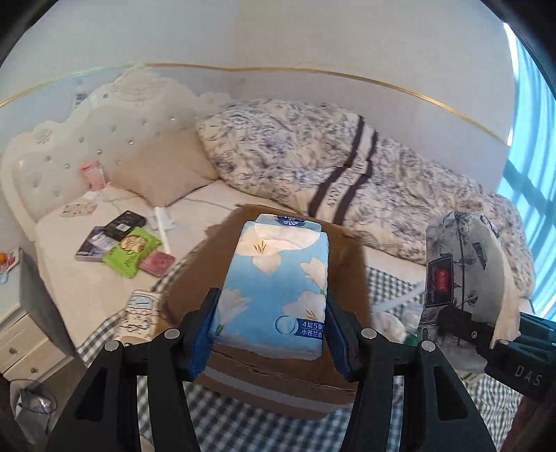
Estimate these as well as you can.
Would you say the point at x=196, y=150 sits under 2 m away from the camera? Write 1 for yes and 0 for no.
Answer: 1
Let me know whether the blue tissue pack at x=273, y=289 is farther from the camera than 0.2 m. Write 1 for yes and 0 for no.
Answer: 0
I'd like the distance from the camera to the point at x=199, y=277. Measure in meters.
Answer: 0.278
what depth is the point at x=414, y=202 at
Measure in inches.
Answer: 27.0
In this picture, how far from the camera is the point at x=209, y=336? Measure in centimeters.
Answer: 8.6
